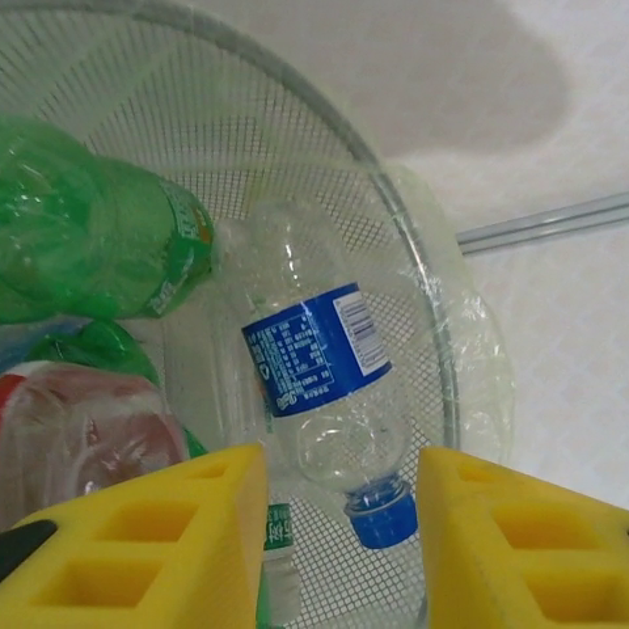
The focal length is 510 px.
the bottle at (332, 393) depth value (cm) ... 20.6
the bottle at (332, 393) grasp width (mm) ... 54
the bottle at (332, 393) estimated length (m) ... 0.162
